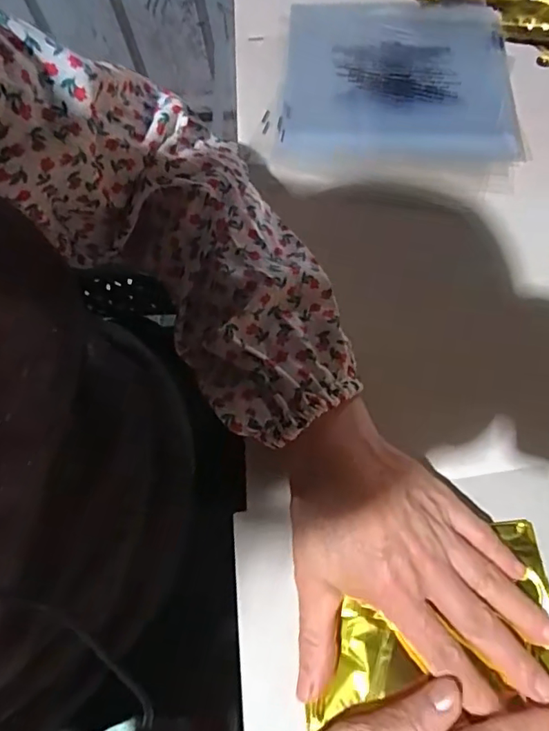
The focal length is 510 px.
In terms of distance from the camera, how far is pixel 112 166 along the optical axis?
0.940 feet

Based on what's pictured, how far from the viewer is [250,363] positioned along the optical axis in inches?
11.01

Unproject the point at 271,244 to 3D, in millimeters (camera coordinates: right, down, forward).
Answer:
(-1, -77, 310)

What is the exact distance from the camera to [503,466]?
31.0cm

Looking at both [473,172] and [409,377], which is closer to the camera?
[473,172]

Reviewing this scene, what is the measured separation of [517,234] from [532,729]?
309 millimetres

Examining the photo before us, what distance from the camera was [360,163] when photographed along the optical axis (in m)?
0.41

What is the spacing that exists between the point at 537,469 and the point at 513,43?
0.42 metres

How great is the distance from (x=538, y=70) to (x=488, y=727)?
0.53 m

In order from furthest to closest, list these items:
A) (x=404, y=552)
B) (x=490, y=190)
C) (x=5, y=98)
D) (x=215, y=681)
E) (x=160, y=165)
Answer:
(x=215, y=681)
(x=490, y=190)
(x=160, y=165)
(x=404, y=552)
(x=5, y=98)

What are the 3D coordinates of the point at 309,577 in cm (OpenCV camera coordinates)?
(2.0, 10.8, 27.7)

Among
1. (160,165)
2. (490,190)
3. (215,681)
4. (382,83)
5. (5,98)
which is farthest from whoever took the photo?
(215,681)

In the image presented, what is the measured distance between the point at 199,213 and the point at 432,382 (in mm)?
302

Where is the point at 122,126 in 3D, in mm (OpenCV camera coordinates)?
(-85, -137, 285)

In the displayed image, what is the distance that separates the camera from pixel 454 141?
0.41 m

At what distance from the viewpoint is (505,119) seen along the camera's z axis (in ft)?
1.37

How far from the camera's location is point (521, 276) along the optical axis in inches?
13.88

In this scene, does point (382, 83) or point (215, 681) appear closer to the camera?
point (382, 83)

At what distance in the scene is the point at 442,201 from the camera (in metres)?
0.39

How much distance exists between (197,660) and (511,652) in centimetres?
33.0

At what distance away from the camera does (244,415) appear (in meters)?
0.28

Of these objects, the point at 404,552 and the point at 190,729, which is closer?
the point at 404,552

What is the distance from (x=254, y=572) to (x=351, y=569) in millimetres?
65
